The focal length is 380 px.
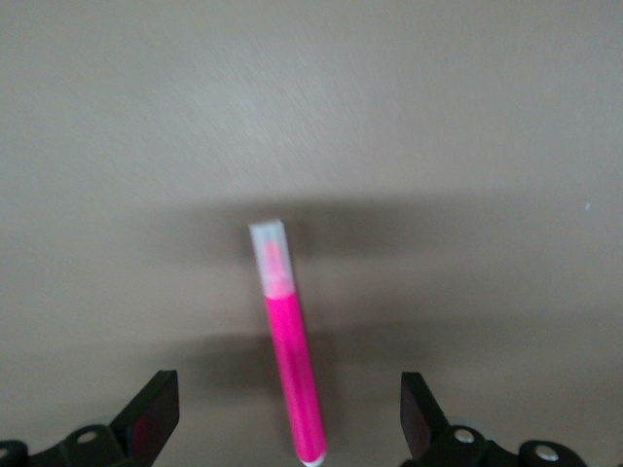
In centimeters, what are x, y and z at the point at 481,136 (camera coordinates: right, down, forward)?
(8.0, -4.8, 17.9)

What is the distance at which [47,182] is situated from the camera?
0.178m

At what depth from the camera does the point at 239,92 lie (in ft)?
0.566

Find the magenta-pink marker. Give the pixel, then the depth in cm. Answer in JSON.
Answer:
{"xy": [291, 359], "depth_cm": 18.8}

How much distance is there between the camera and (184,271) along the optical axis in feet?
0.615

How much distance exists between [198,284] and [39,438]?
12.4 centimetres

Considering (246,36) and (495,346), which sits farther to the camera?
(495,346)

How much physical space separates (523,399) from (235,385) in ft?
0.516

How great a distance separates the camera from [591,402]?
207 millimetres

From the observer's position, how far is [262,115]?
17.5 centimetres

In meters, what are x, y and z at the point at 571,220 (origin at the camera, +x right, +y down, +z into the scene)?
(0.129, -0.009, 0.188)

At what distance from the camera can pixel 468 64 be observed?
0.173 metres

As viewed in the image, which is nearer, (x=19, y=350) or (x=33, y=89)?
(x=33, y=89)

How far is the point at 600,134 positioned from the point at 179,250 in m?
0.212

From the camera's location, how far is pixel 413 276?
7.52 inches

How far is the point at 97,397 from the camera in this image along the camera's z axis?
19.8 centimetres

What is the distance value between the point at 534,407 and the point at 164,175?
0.231 metres
